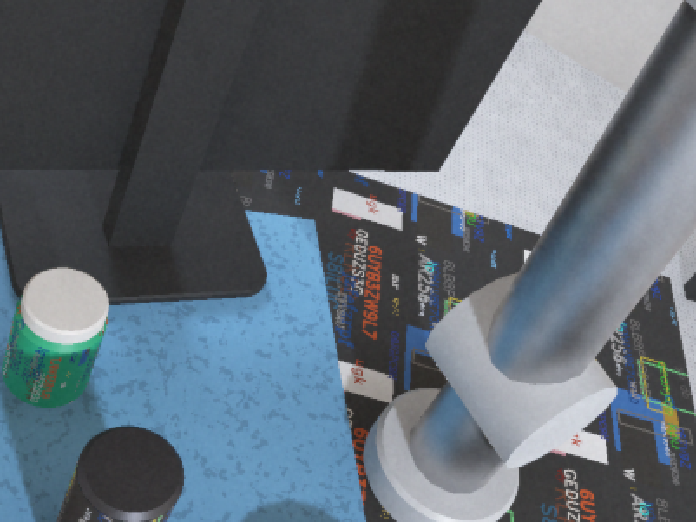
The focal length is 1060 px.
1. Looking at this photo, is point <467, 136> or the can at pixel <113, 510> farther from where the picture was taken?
point <467, 136>
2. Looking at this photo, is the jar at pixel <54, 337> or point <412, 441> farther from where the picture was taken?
point <412, 441>
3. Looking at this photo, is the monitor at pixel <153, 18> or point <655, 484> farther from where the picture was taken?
point <655, 484>
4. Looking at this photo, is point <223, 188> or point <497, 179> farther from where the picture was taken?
point <497, 179>
